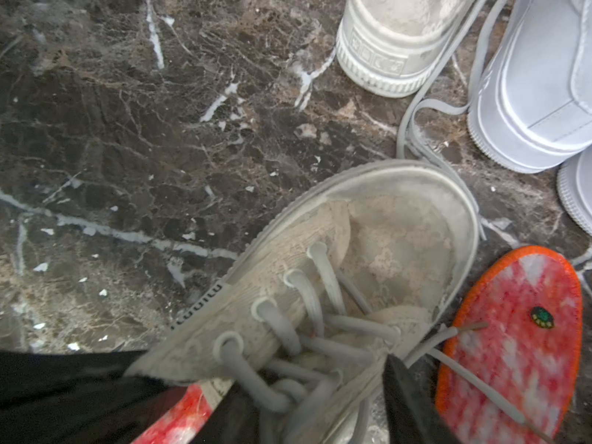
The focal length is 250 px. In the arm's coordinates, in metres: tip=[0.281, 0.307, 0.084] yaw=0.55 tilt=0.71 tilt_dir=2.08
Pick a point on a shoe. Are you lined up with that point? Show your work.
Shoe: at (392, 34)
Spot straight below the gripper: (319, 338)
Gap right in the image ≈ 0.044 m
Gap up in the image ≈ 0.171 m
Image right, in the arm's axes = (cos(yaw), sin(yaw)) = (cos(0.55), sin(0.55)) = (0.853, 0.523)
Image up, in the arm's axes = (-sin(yaw), cos(yaw)) = (-0.523, 0.853)
Move = gap right × image right + gap up × image up = 0.044 × (0.853, 0.523) + 0.171 × (-0.523, 0.853) = (-0.052, 0.169) m
Target = tip + move = (0.281, 0.307) + (-0.052, 0.169) = (0.229, 0.476) m
Length of the move = √((-0.052)² + 0.169²) = 0.177 m
Lined up (within 0.02 m)? 0.177 ≥ 0.02, so no
